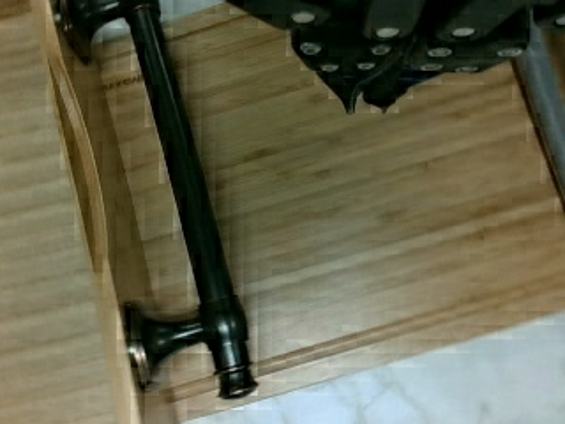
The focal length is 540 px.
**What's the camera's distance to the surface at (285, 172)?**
About 16.1 in.

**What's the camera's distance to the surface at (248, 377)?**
About 12.6 in.

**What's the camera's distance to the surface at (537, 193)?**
About 16.0 in.

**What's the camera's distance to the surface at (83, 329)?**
About 15.4 in.

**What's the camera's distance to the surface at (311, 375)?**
About 15.1 in.

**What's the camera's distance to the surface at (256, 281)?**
About 15.5 in.

